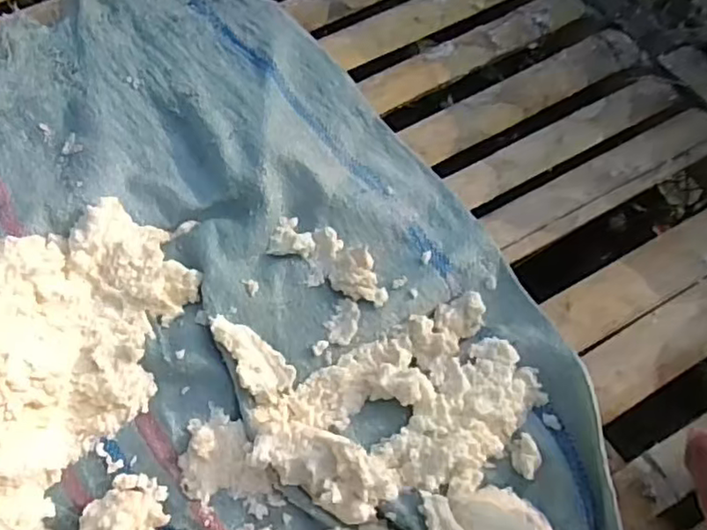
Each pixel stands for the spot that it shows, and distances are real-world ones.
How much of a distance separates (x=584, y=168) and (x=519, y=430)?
0.894 feet

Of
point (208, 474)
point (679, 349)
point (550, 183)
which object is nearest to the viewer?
point (208, 474)

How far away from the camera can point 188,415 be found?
47.8 centimetres

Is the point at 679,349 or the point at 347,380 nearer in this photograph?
the point at 347,380

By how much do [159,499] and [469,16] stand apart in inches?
22.76

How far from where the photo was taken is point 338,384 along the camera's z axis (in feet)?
1.675

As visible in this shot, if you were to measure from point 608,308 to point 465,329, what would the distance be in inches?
4.76

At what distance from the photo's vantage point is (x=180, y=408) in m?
0.480

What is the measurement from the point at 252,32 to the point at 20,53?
0.238 m

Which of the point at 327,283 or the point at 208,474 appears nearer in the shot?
the point at 208,474

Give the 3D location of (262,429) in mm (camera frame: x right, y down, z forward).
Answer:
(-70, 125, 464)

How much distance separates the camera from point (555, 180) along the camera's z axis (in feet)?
2.081

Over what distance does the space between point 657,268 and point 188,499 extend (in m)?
0.441

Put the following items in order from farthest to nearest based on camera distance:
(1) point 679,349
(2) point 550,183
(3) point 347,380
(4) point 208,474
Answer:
(2) point 550,183 > (1) point 679,349 > (3) point 347,380 > (4) point 208,474

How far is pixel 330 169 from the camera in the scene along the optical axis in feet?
1.922

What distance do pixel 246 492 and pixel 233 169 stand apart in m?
0.279

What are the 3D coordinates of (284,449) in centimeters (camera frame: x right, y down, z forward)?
(-5.2, 13.6, 45.4)

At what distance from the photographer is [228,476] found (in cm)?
46.4

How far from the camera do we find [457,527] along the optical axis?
44.5cm

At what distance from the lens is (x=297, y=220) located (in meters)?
0.569

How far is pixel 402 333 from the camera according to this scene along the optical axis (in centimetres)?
54.0

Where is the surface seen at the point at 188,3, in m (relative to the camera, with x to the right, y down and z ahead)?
(-0.179, -0.281, 0.659)

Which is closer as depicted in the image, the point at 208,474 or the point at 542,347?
the point at 208,474
